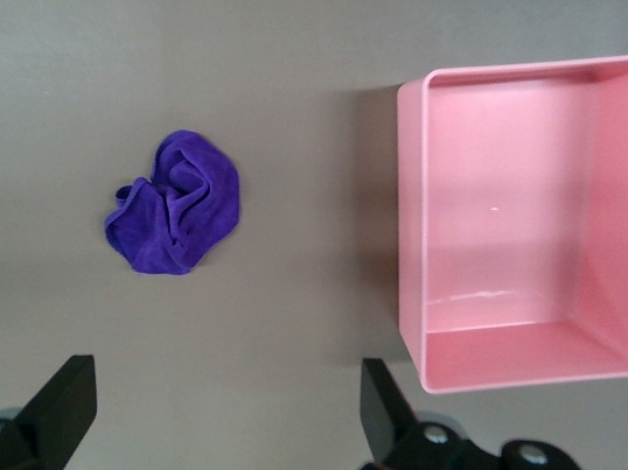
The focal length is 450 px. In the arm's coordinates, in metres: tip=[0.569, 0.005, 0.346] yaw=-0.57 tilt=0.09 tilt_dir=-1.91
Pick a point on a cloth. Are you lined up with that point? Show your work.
Cloth: pixel (168, 219)
Where the gripper would land: (244, 194)
Error right in the image ≈ -0.080 m
Error up in the image ≈ -0.020 m
Image right, in the arm's axes = (cos(yaw), sin(yaw)) = (cos(-0.57), sin(-0.57)) = (0.842, -0.540)
Image up, in the arm's axes = (-sin(yaw), cos(yaw)) = (0.540, 0.842)
Move = error right × image right + error up × image up = -0.080 × (0.842, -0.540) + (-0.020) × (0.540, 0.842) = (-0.078, 0.026) m
Goal = tip + move = (0.569, 0.005) + (-0.078, 0.026) = (0.491, 0.031) m
Length of the move = √((-0.078)² + 0.026²) = 0.082 m
Lined up (within 0.02 m)? 0.082 ≥ 0.02, so no
